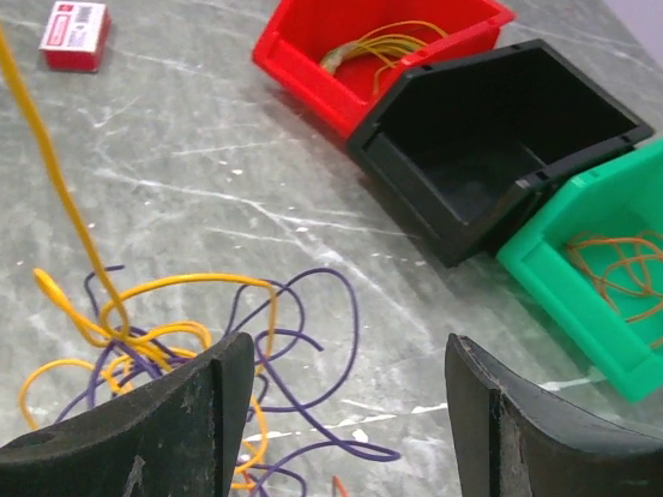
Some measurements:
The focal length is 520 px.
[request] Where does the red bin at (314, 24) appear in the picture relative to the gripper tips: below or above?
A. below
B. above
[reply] B.
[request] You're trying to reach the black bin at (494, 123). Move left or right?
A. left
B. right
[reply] B.
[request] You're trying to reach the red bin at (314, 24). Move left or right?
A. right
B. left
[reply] B.
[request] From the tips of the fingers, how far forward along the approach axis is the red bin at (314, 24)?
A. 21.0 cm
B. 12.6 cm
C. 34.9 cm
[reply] C.
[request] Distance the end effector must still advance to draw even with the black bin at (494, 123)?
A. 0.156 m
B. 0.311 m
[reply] B.
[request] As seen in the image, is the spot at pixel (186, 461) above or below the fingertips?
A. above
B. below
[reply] B.
